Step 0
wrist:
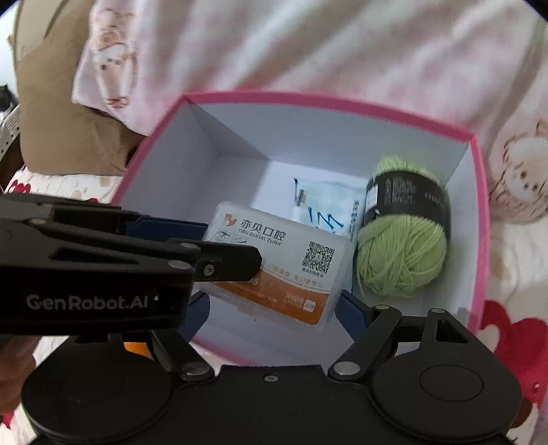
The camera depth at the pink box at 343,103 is 184 millimetres.
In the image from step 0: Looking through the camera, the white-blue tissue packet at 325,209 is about 243 millimetres away.
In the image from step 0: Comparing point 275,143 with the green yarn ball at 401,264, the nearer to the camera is the green yarn ball at 401,264.
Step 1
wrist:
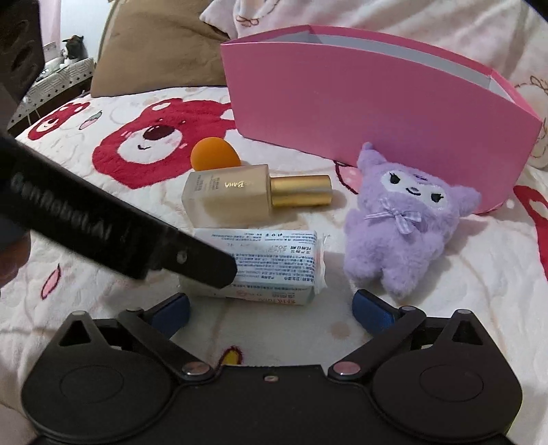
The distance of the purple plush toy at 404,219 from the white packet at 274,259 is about 76 millimetres.
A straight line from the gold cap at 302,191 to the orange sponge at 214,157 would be 81 millimetres long.
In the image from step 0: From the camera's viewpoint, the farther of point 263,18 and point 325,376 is point 263,18.
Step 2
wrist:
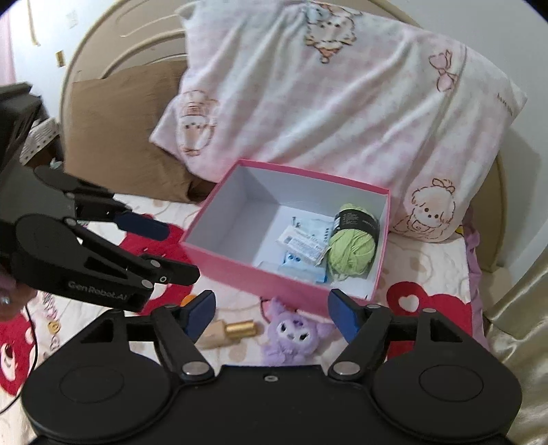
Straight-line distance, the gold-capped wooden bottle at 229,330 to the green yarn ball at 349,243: 228 millimetres.
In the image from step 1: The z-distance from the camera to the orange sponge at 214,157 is 202 millimetres.
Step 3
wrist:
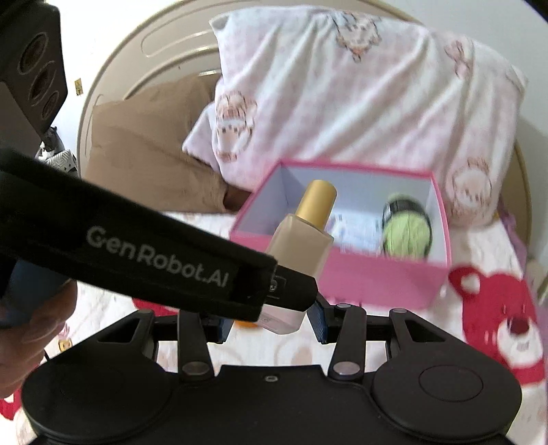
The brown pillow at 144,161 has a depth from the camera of 567 millimetres.
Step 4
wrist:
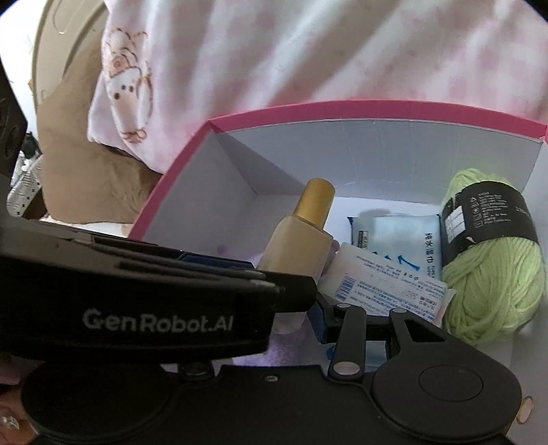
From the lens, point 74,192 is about 393 millimetres away.
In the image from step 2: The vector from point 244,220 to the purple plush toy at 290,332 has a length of 257 millimetres.
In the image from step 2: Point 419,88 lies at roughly 306 millimetres from the camera.
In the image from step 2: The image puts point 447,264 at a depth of 399 millimetres.
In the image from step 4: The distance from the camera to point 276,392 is 50 millimetres.
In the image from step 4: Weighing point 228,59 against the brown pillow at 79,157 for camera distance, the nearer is point 228,59.
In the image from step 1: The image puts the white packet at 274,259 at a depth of 128 millimetres.
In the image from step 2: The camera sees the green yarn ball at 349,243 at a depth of 380 millimetres.
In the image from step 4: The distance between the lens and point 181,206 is 199 millimetres.
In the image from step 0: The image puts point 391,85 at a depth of 179 millimetres.
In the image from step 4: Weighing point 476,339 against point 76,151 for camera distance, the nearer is point 476,339.
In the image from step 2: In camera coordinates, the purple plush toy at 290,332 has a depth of 335 millimetres.
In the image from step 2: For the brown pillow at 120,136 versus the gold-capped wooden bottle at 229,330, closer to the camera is the gold-capped wooden bottle.
